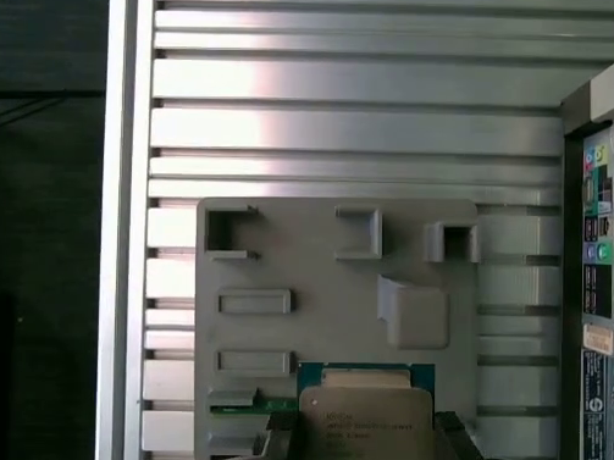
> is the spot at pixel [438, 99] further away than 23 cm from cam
Yes.
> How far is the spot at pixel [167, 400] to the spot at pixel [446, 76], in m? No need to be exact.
0.34 m.
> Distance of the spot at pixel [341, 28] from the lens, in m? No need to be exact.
0.39 m.
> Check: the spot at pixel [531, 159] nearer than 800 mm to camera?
Yes.
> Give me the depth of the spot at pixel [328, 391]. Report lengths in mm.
152 mm.
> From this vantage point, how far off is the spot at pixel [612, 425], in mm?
338 mm.
